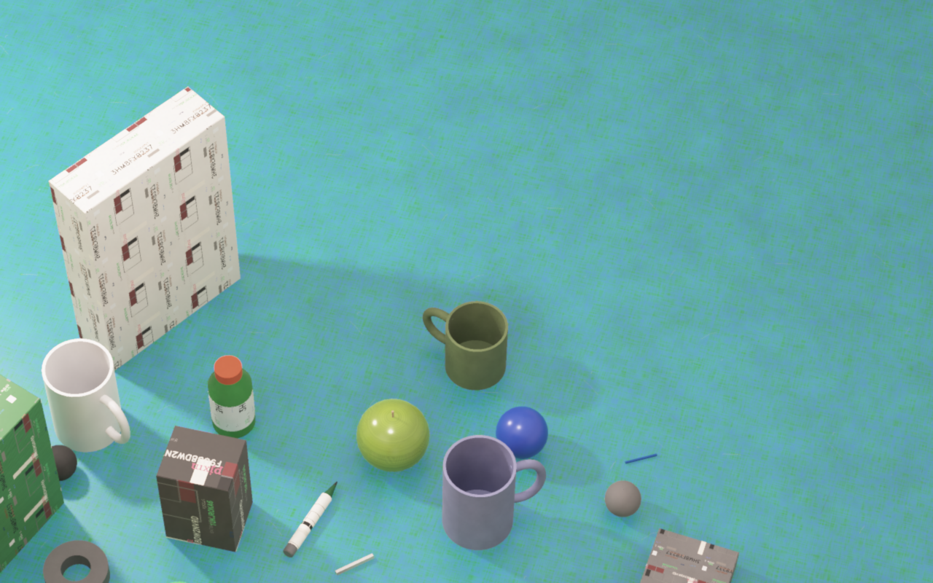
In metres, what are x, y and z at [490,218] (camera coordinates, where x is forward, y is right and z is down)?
(2.833, 0.029, -0.087)

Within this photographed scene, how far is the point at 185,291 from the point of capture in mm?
2699

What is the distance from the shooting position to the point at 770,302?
2765mm

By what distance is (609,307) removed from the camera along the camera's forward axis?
2757 millimetres

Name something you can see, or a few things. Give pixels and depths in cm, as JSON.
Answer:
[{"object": "bottle", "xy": [231, 398], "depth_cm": 257.8}, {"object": "mug", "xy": [472, 343], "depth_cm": 271.7}]

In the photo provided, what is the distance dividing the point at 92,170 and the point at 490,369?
502 millimetres

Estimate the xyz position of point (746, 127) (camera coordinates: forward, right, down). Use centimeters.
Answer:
(292.8, 34.7, -20.4)

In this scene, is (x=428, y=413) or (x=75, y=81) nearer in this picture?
(x=428, y=413)

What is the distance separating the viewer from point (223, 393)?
2.576 m

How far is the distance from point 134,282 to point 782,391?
0.741 metres

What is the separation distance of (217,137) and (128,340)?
276mm

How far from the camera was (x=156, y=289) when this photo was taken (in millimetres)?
2651

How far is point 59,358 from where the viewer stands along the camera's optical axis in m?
2.590

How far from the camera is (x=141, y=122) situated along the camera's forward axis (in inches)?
99.78

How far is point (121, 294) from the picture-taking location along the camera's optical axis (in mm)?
2604

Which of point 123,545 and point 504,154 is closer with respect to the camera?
point 123,545

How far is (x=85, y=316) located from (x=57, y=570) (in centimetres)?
30.3

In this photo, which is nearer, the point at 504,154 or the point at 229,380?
the point at 229,380
